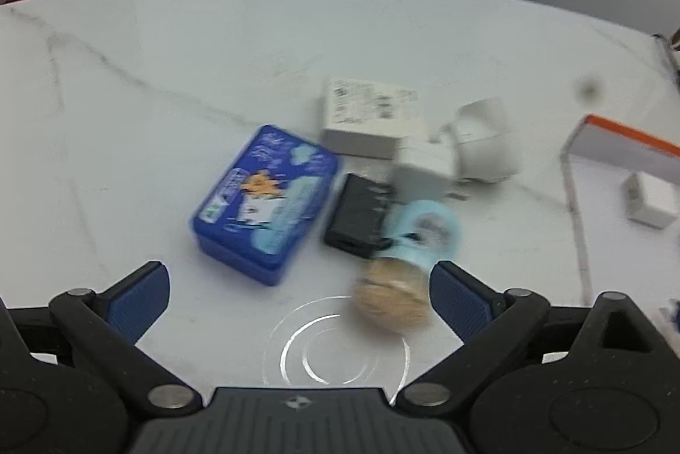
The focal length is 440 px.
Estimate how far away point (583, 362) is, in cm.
6.0
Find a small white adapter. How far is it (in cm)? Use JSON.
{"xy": [650, 197], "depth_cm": 27.8}
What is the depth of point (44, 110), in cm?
30.7
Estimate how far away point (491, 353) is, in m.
0.070
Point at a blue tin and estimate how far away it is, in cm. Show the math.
Location: (265, 202)
Opposite edges: (227, 264), (300, 139)
Apparent size = √((300 - 227)² + (264 - 139)²) = 145 px
Real size ≈ 8.7 cm
Depth = focal length × real size / apparent size = 440 × 8.7 / 145 = 26.4 cm
